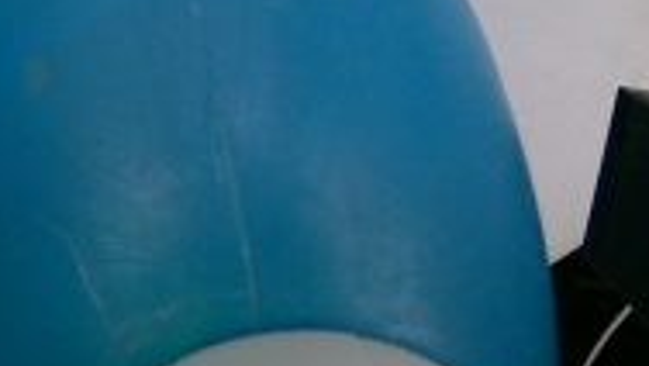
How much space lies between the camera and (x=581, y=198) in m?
0.259

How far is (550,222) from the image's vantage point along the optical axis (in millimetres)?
260

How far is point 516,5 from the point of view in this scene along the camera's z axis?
0.753 ft

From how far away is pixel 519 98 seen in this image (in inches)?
9.51

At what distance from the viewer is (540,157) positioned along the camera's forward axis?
25.1 centimetres

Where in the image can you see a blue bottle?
(219,136)
